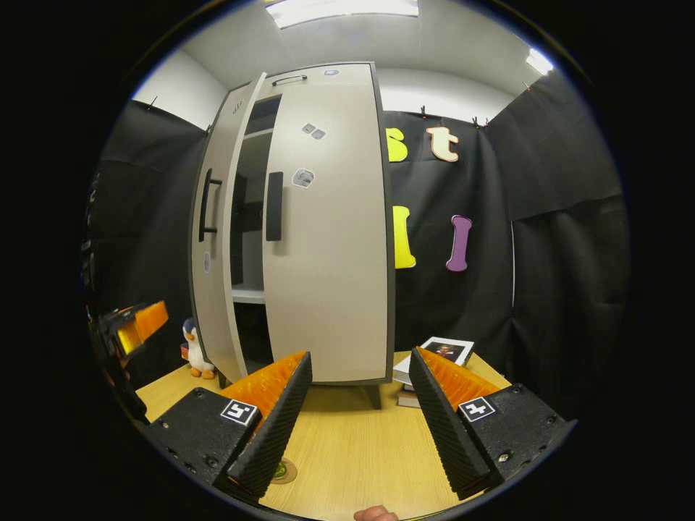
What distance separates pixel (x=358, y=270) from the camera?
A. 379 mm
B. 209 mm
A. 379 mm
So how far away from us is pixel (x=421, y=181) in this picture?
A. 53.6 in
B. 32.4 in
B. 32.4 in
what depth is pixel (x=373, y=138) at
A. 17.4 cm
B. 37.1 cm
B. 37.1 cm
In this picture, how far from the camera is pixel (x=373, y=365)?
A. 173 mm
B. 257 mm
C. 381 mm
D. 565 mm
C. 381 mm
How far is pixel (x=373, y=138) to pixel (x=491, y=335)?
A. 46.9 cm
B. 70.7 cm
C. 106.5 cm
C. 106.5 cm
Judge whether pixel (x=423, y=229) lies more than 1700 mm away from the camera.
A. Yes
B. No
B. No
